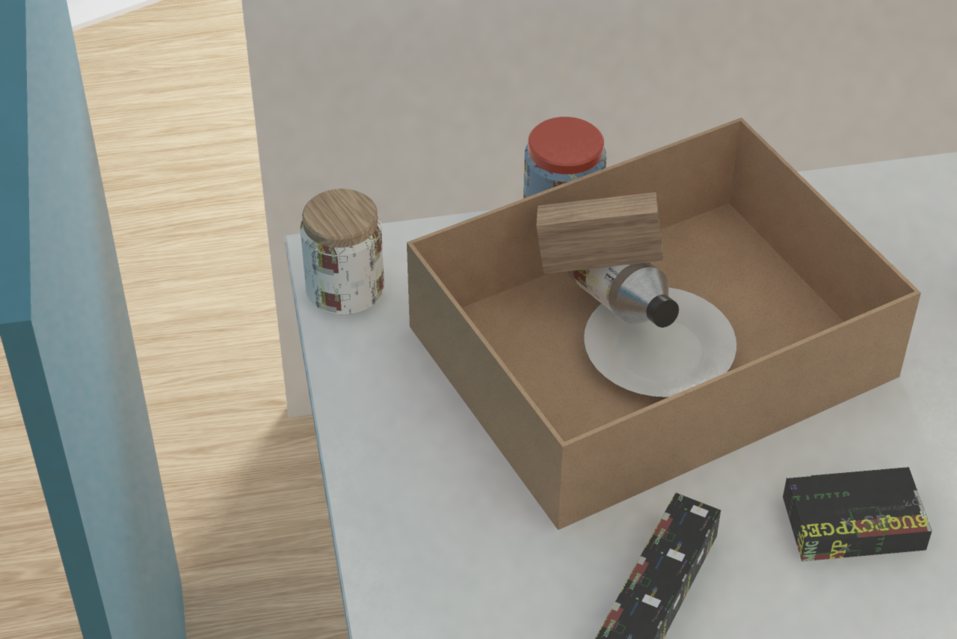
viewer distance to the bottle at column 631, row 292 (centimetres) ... 176
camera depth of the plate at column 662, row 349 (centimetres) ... 181
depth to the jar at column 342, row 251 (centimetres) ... 179
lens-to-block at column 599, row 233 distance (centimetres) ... 176
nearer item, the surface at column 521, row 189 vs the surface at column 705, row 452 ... surface at column 705, row 452
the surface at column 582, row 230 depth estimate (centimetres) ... 176
